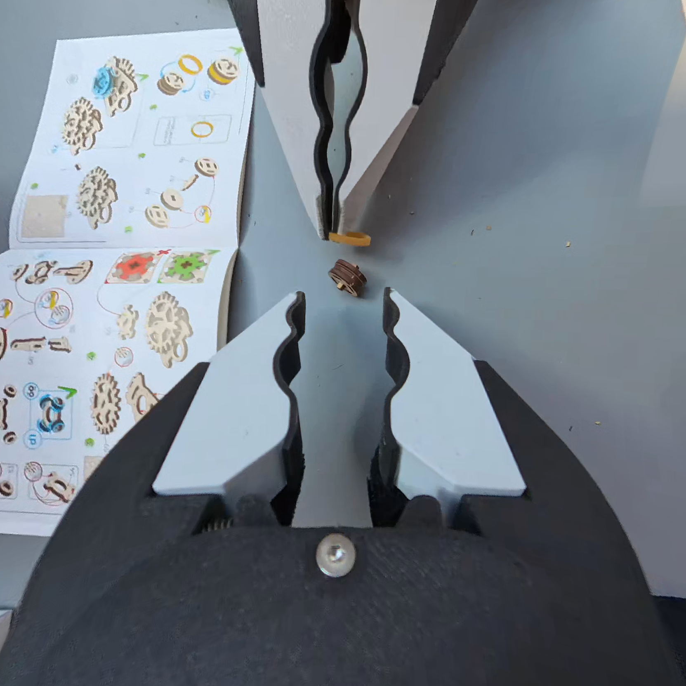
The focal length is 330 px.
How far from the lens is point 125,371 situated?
0.555 feet

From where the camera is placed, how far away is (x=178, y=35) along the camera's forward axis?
21.1cm

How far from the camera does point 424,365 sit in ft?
0.303

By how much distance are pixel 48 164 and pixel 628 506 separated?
366 millimetres

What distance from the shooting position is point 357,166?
13.1 cm

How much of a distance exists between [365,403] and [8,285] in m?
0.202

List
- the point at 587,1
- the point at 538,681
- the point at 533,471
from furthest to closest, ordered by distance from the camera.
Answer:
the point at 587,1 > the point at 533,471 > the point at 538,681

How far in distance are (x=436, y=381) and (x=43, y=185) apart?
0.854 feet

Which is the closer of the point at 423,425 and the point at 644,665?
the point at 644,665

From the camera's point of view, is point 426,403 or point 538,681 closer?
point 538,681

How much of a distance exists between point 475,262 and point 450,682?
0.550 feet

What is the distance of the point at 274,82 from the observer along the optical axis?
4.75 inches

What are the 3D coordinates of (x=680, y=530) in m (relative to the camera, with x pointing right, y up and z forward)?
(0.148, -0.081, 0.149)

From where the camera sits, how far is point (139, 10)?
0.218 meters

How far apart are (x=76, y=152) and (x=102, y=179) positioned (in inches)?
1.22

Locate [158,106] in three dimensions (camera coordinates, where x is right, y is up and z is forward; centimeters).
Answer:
(-11.7, 15.2, 20.4)

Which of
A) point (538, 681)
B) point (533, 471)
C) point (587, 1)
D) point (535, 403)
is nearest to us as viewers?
point (538, 681)

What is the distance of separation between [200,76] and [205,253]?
0.125 metres

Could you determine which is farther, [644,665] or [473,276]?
[473,276]

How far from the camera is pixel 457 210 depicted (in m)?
0.179

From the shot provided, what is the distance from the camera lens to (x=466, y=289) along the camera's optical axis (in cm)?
17.3

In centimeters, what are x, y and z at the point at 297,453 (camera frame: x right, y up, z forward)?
(-1.8, -4.3, 13.4)

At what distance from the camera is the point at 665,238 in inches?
6.56
